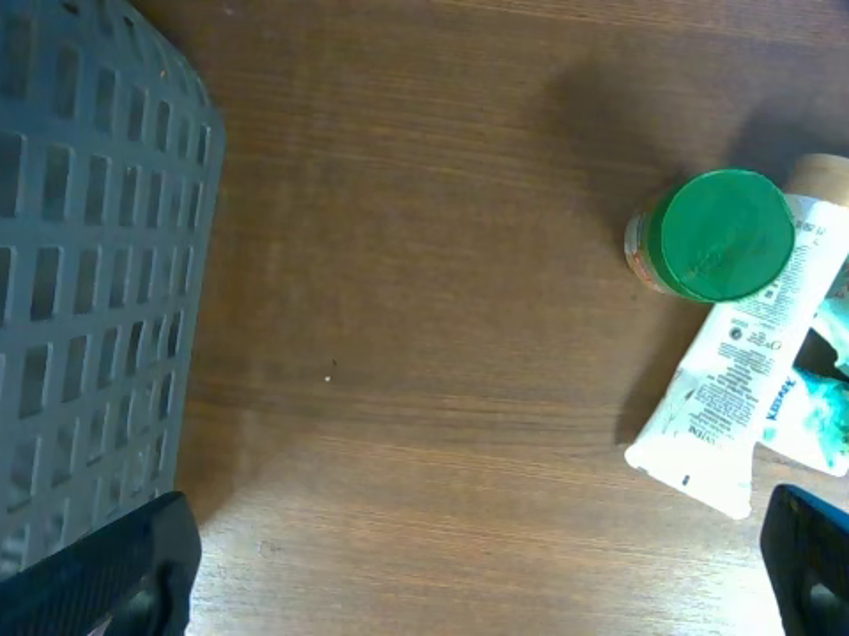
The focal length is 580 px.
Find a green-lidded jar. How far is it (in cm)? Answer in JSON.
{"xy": [708, 244], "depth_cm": 27.8}
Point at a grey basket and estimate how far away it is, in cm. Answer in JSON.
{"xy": [71, 126], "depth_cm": 20.2}
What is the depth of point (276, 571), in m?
0.389
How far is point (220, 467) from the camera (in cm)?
38.2
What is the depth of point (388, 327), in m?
0.370
